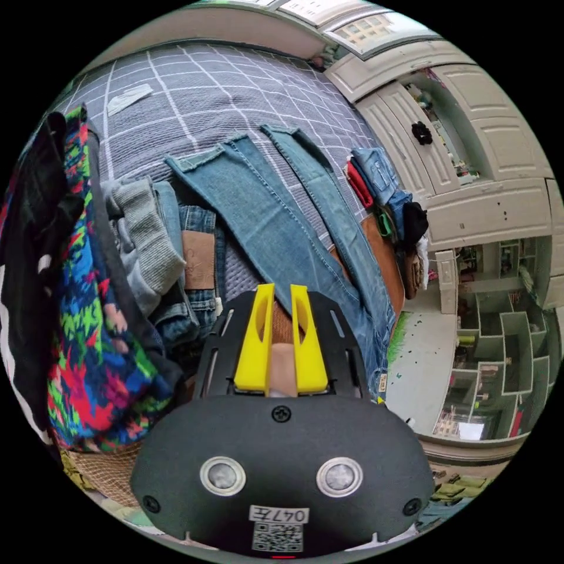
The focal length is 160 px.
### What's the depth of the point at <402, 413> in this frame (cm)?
101.9cm.

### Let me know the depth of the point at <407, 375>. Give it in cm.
131.2cm.

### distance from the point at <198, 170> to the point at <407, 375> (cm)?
218.7cm.

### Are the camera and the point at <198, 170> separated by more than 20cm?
Yes.

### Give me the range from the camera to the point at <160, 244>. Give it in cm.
12.8cm.

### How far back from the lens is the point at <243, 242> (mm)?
340mm.

